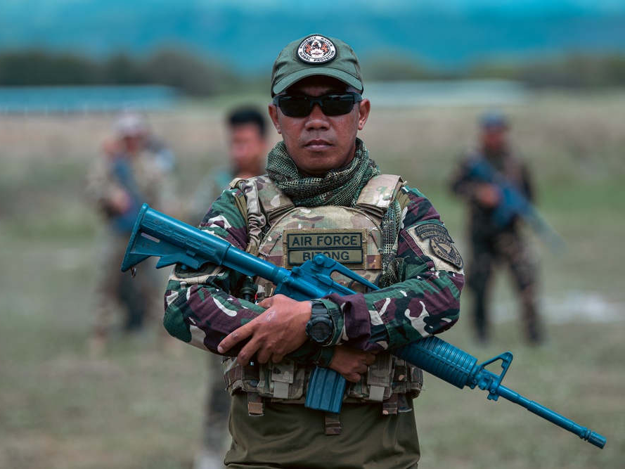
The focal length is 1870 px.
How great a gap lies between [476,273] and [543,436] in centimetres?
650

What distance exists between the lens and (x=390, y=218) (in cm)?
599

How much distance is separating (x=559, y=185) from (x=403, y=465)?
44194 mm

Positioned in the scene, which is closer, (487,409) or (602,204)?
(487,409)

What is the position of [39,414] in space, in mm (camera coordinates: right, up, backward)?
(-2186, -1443, -14976)

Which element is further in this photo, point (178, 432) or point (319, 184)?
point (178, 432)

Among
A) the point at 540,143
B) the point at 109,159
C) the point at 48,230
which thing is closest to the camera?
the point at 109,159

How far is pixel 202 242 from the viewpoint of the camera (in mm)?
5864

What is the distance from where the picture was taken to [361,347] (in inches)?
219

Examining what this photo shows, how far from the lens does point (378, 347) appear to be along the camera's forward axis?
18.4ft

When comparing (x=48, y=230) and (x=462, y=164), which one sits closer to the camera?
(x=462, y=164)

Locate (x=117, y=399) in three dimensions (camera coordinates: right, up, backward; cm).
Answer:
(-168, -143, -1611)

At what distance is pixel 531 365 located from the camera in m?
17.4

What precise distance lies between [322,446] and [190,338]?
539 millimetres

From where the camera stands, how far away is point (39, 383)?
1705 centimetres

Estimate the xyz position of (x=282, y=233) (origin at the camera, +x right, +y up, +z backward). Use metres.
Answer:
(-0.10, 0.00, -6.03)

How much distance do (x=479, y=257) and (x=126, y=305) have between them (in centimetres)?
435

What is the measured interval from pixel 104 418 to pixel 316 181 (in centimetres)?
921

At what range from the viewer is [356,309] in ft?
18.1

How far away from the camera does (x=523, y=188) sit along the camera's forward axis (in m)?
20.0

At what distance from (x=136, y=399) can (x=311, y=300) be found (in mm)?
10765

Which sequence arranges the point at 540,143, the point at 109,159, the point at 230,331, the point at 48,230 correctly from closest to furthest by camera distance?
the point at 230,331 < the point at 109,159 < the point at 48,230 < the point at 540,143

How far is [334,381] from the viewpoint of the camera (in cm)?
574
